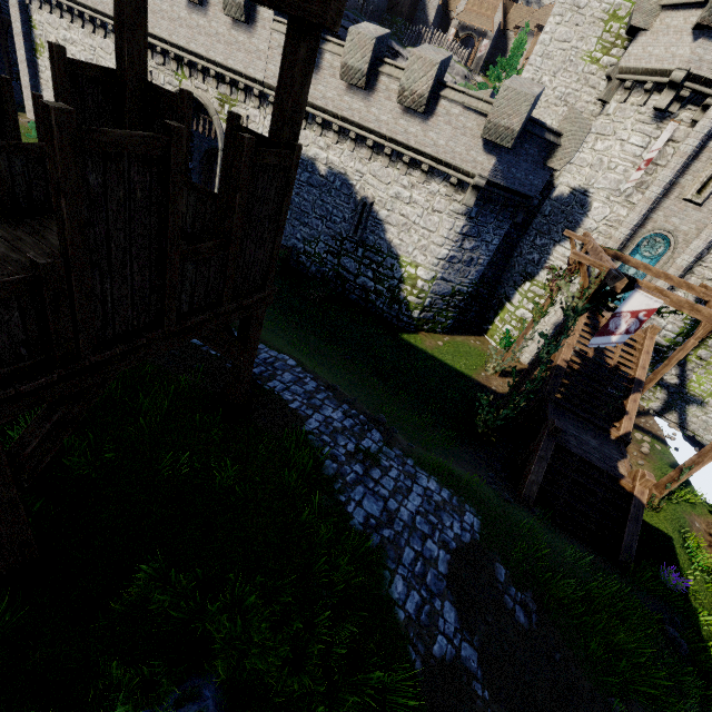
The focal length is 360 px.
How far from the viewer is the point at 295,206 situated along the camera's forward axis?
20531 millimetres

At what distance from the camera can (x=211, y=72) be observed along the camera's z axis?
1917 centimetres

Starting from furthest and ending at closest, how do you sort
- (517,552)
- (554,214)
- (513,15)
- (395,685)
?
(513,15), (554,214), (517,552), (395,685)

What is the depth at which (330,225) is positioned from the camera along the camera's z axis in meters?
20.0

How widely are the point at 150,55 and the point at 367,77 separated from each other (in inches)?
564

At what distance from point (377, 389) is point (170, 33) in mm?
22172

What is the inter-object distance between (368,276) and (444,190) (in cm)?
586

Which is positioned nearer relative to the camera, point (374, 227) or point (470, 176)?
point (470, 176)

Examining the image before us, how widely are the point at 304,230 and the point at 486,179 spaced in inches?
405

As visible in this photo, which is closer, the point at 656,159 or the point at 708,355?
the point at 656,159

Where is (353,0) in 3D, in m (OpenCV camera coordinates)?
(-0.35, -45.34, 45.41)

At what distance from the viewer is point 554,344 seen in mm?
11945

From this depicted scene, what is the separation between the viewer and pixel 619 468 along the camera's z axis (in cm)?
1209

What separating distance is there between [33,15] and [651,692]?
4310 cm

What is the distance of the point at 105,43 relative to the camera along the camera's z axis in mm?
21922

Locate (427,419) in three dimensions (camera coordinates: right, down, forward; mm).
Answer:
(2842, 2534, 14102)

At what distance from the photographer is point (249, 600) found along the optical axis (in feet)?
15.4

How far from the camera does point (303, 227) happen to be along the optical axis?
20.8 metres

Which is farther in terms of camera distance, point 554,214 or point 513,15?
point 513,15

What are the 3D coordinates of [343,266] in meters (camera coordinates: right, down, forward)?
(-0.74, -5.20, 20.69)

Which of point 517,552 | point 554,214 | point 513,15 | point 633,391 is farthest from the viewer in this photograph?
point 513,15

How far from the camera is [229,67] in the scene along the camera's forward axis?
1842cm

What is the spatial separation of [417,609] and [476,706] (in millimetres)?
1487
